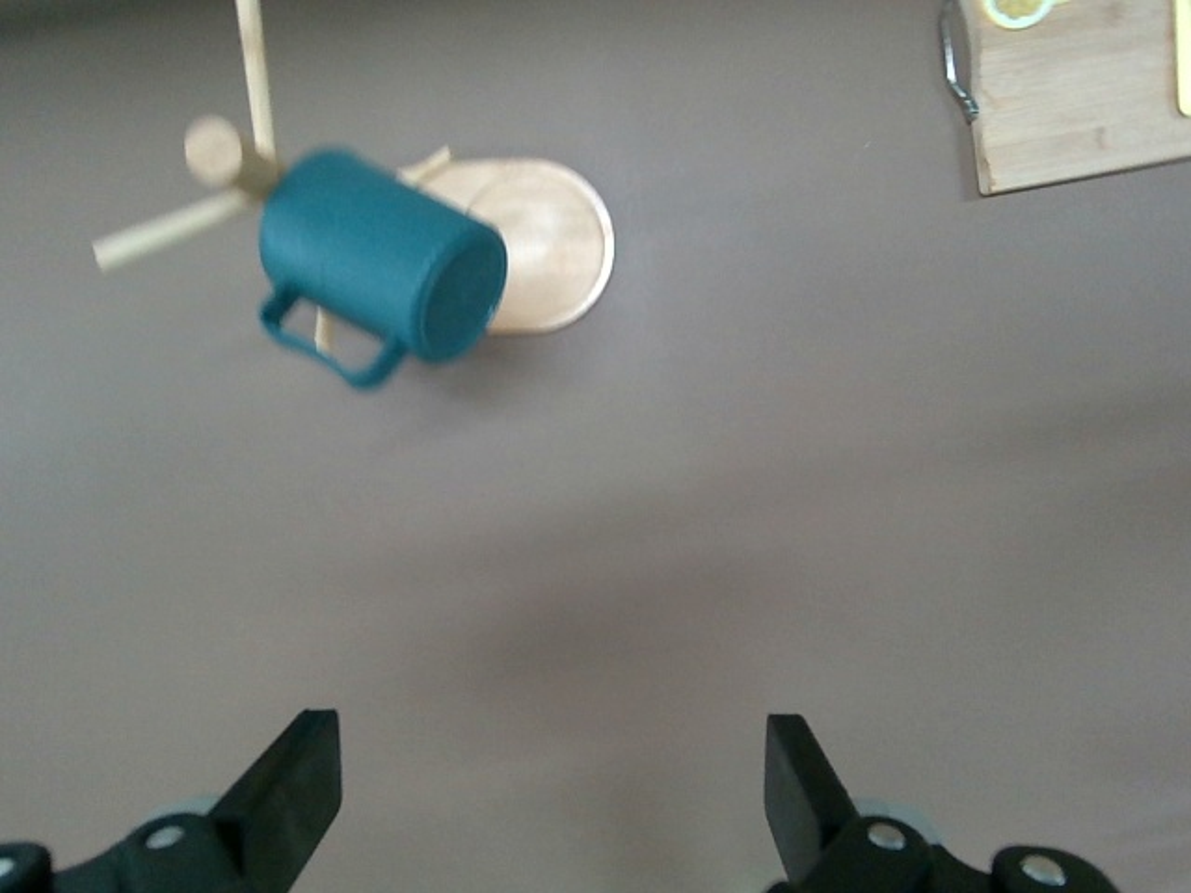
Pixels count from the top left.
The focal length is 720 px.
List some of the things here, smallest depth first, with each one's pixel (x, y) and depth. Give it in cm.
1. teal mug: [339, 233]; 32.9 cm
2. wooden cutting board: [1091, 88]; 57.4 cm

